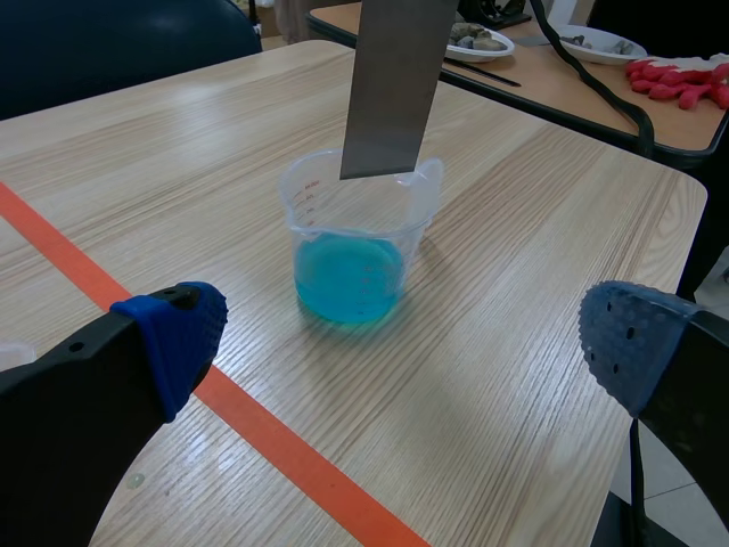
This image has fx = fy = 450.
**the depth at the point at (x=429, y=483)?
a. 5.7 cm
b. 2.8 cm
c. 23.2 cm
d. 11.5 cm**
c

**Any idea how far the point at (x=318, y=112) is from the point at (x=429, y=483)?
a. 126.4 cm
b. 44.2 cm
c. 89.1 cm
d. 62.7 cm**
b

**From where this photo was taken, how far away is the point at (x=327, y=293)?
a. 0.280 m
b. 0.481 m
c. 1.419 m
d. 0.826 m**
a

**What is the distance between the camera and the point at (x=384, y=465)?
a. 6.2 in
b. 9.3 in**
b

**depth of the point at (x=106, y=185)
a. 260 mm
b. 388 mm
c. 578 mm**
b

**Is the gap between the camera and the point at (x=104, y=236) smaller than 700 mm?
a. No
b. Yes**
b

